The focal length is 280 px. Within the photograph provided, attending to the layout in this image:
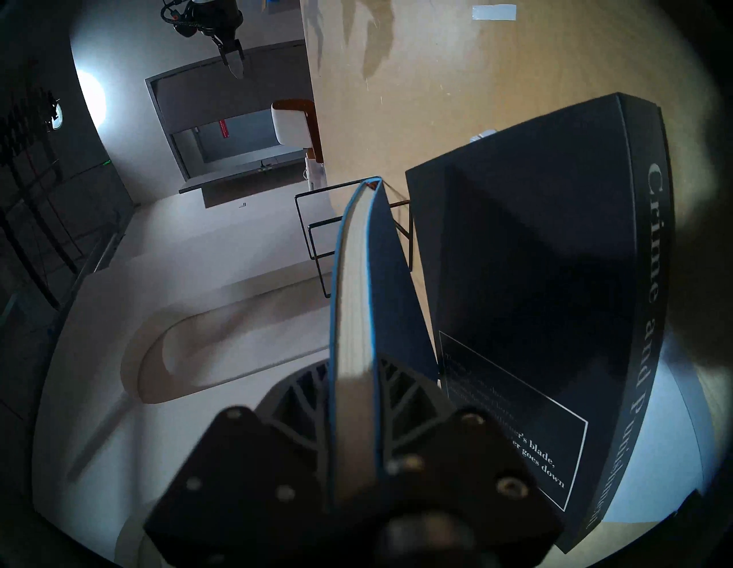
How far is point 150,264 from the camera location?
2.236m

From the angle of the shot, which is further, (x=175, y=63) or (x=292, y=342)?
(x=175, y=63)

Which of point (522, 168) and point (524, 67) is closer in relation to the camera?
point (522, 168)

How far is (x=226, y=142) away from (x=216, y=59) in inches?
92.68

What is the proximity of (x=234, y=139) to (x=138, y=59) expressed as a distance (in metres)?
2.559

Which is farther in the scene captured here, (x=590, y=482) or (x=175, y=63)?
(x=175, y=63)

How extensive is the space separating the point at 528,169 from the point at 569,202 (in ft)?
0.086

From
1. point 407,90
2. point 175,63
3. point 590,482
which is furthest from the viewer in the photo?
point 175,63

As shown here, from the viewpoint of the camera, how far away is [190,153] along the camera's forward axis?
4830 mm

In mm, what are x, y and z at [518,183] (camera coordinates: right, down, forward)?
(79, -49, 131)

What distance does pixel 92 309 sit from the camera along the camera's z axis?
75.30 inches

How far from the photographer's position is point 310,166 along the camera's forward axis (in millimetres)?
2555

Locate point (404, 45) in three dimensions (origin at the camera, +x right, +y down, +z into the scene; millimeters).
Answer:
(46, -250, 261)

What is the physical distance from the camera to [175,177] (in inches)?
141.36

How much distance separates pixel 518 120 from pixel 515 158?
7.4 centimetres

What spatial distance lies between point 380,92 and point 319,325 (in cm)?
162.6

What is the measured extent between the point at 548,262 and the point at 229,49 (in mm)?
577

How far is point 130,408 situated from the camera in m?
1.308

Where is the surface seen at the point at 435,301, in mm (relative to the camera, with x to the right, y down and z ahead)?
(67, 18, 249)

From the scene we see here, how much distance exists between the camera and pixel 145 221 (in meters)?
3.306

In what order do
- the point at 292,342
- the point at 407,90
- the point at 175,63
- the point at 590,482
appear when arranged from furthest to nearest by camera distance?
the point at 175,63
the point at 292,342
the point at 407,90
the point at 590,482

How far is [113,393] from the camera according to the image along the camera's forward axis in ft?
4.497

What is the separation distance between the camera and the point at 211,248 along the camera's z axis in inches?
90.49
